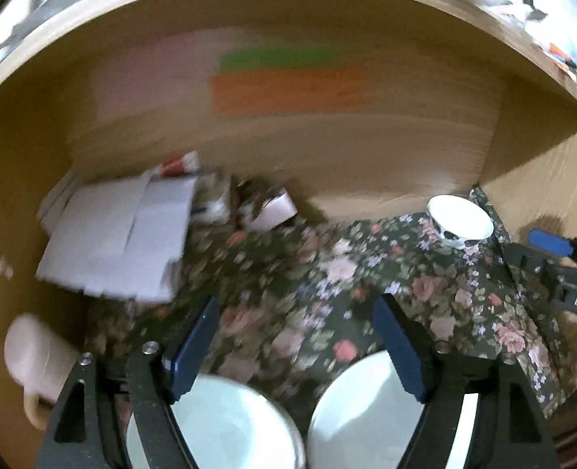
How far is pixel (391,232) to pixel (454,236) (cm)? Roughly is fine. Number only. 12
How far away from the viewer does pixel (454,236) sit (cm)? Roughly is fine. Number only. 35
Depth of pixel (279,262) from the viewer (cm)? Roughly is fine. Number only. 37
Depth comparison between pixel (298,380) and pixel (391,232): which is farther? pixel (391,232)
